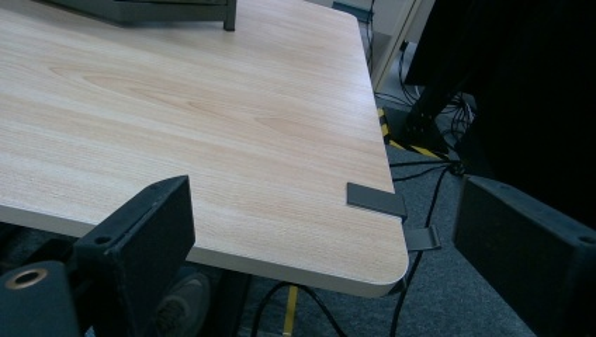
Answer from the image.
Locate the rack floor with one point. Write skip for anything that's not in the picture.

skip

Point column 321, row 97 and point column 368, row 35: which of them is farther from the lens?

point column 368, row 35

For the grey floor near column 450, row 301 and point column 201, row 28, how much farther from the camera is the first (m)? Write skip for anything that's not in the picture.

0.586 meters

